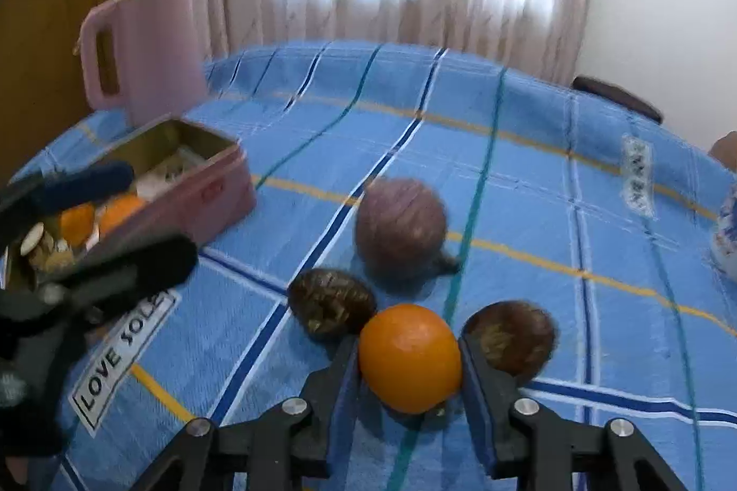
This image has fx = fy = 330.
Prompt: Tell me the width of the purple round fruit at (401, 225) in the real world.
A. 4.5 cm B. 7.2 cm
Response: A

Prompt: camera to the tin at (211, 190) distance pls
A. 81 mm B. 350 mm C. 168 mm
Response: C

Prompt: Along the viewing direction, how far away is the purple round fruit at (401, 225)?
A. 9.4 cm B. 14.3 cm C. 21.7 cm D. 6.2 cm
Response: B

